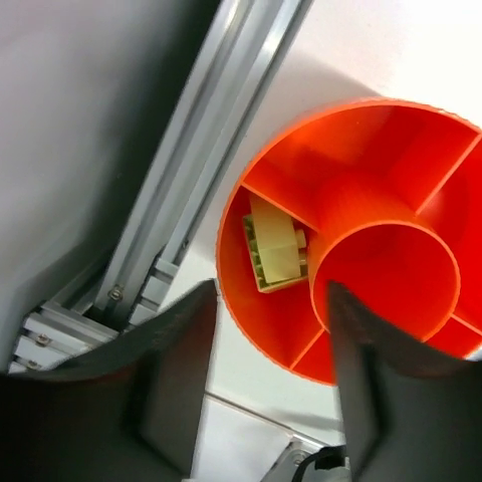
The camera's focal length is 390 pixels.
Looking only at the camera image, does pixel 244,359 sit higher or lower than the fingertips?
Pixel 244,359 is lower in the camera image.
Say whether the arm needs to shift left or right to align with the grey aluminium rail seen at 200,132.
Confirmed: left.
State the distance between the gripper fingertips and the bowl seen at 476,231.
Estimated at 0.143 m.
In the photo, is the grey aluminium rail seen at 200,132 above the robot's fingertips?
Yes.
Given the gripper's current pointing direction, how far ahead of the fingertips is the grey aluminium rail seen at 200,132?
0.173 m along the approach axis.
